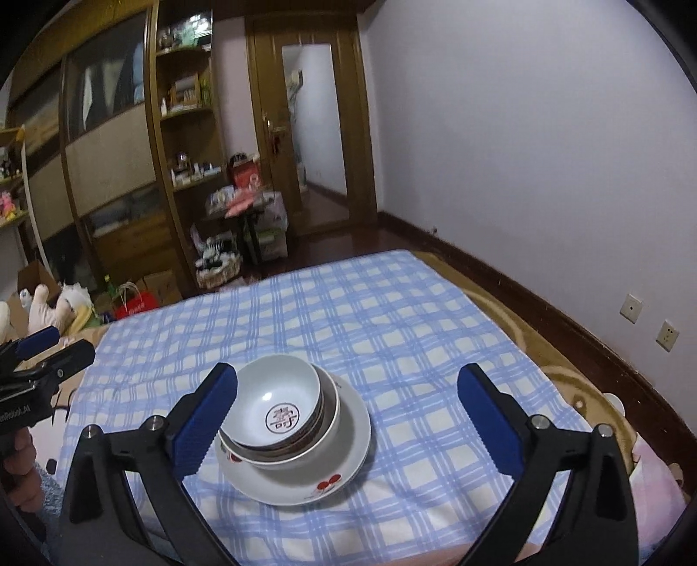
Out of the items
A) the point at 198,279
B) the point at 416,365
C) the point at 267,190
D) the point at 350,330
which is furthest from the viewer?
the point at 267,190

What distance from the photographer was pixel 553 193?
2.604ft

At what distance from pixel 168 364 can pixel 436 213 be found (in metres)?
1.647

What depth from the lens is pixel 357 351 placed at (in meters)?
0.399

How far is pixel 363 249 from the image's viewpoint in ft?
6.209

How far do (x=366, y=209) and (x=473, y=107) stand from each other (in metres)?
1.372

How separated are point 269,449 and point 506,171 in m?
1.316

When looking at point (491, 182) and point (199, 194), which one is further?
point (199, 194)

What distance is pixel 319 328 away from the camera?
0.459m

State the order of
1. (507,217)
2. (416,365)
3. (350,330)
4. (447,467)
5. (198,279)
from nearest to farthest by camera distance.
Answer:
1. (447,467)
2. (416,365)
3. (350,330)
4. (507,217)
5. (198,279)

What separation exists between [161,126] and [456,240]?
1.842 meters

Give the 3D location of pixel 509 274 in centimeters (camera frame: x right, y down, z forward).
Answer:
(80.9, -7.0, 116.7)

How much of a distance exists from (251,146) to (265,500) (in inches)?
81.51

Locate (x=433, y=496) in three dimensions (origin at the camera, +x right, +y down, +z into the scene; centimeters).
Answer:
(8.4, 20.5, 19.6)

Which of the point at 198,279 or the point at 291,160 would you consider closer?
the point at 198,279

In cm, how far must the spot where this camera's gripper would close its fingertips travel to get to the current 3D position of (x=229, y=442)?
18.9

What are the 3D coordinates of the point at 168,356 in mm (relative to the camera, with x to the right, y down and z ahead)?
(-348, 131, 426)

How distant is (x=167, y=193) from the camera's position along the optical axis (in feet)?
3.780

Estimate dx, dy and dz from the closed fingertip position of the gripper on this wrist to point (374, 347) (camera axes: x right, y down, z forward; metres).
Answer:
(0.040, 0.053, 0.274)

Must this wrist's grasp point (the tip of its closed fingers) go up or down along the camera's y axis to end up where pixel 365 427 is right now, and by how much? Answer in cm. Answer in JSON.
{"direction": "down", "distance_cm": 11.3}

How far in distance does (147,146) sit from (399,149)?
1677 mm

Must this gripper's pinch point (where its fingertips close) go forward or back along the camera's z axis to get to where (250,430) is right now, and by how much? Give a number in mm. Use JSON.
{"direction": "forward", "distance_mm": 117}

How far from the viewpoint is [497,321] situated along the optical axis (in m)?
0.432

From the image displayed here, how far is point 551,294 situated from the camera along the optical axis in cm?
93.4

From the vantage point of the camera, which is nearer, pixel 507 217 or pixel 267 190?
pixel 507 217

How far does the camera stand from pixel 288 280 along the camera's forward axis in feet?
2.016

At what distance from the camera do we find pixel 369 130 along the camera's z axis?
1.945m
